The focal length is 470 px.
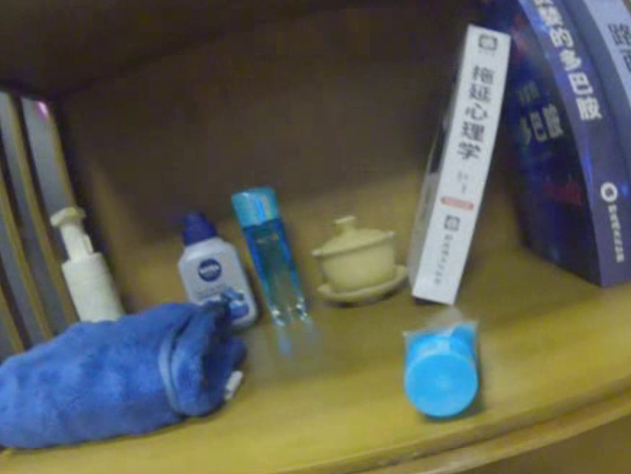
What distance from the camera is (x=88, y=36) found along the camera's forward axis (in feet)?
1.31

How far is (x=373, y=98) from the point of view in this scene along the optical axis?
0.51 metres

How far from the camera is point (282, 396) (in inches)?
9.89

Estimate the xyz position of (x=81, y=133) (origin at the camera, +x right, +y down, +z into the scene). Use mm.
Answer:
(-276, -153, 510)

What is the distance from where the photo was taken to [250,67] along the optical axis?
0.51 m

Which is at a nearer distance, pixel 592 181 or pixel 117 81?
pixel 592 181

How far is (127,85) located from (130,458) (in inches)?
18.59

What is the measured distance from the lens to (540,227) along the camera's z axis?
16.07 inches

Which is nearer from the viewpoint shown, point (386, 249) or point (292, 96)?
point (386, 249)

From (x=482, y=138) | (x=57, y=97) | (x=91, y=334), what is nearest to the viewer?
(x=91, y=334)

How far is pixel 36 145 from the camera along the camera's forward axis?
1.572 feet

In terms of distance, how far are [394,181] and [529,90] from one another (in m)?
0.21

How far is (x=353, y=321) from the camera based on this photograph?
1.230 feet

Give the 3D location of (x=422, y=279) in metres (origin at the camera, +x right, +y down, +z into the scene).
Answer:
(0.081, 0.035, 0.351)

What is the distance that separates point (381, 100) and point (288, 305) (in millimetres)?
280

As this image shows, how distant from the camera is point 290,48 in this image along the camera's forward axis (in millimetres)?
507

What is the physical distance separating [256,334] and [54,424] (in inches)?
8.54
